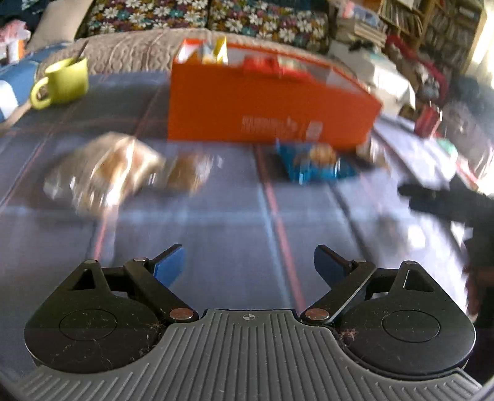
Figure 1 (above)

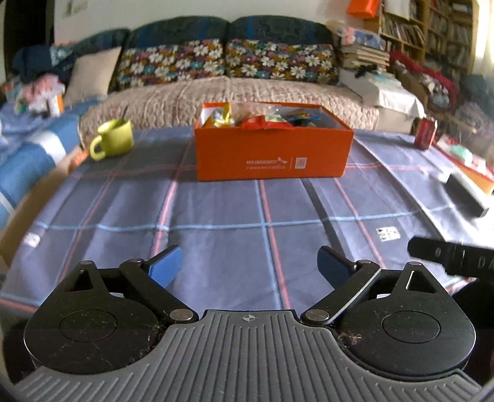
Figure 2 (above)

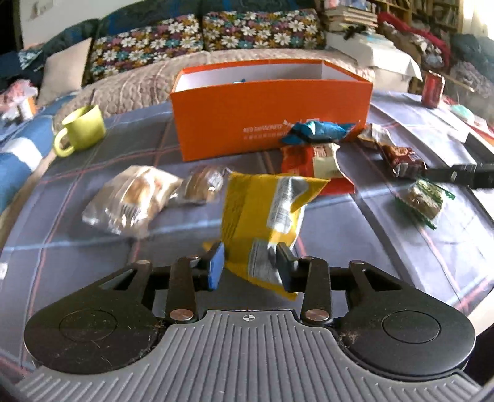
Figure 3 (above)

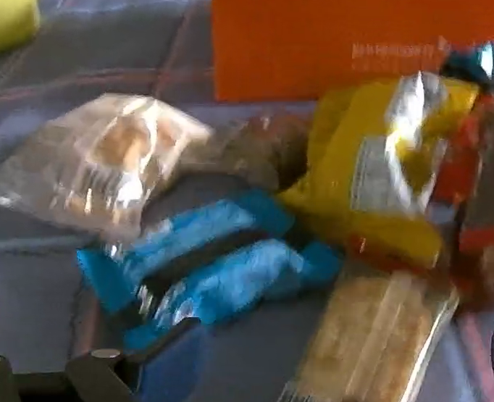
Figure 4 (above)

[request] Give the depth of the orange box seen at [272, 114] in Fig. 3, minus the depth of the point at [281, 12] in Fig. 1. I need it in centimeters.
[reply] -80 centimeters.
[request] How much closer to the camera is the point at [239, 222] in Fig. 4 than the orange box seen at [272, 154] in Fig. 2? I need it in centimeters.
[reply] 16 centimeters.
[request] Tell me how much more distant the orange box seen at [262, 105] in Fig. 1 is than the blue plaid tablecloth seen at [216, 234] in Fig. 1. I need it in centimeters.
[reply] ~6 centimeters.
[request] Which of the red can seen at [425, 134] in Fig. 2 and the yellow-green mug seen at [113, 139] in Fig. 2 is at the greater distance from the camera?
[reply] The red can.
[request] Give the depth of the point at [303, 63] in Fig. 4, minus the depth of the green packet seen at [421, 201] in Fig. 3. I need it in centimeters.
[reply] 11 centimeters.
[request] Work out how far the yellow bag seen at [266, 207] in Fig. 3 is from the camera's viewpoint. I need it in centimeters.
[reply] ~15 centimeters.
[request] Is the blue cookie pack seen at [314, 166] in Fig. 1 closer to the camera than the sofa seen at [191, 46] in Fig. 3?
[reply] Yes.
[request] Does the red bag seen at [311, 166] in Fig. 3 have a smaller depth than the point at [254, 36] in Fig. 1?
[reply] Yes.
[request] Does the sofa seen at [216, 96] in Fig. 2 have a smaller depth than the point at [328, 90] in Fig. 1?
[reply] No.
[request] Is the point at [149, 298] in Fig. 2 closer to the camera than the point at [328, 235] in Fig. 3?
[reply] Yes.
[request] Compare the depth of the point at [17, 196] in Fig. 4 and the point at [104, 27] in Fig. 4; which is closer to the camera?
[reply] The point at [17, 196] in Fig. 4.
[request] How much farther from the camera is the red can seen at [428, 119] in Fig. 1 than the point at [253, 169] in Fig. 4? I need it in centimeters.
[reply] 26 centimeters.
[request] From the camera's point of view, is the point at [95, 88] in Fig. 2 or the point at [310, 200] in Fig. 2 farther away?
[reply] The point at [95, 88] in Fig. 2.
